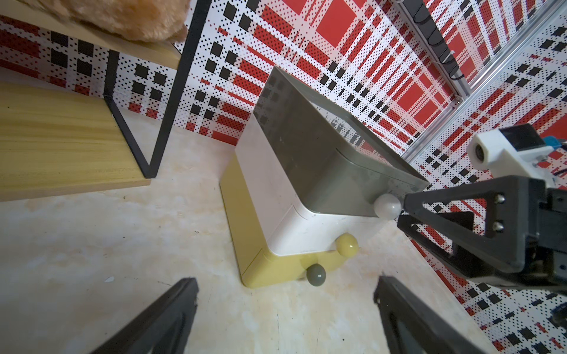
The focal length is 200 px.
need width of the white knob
0.028 m

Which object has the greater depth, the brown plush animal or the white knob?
The white knob

